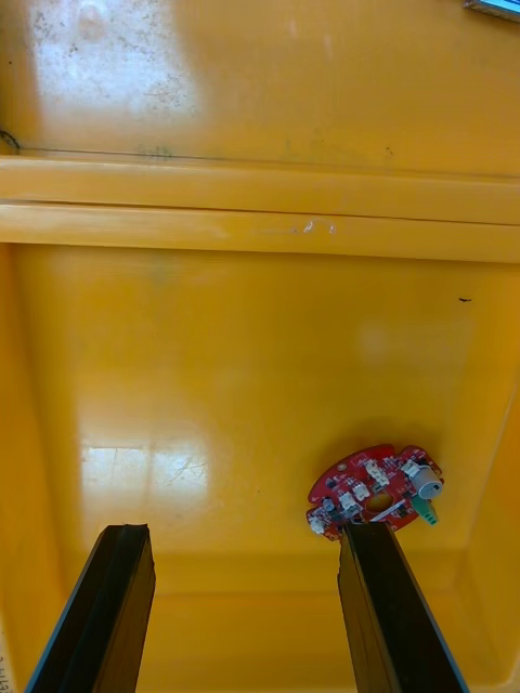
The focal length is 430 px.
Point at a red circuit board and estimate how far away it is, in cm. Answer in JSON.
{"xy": [374, 492], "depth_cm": 27.7}
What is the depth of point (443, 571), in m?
0.326
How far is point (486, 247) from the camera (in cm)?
17.1
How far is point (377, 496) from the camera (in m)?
0.289
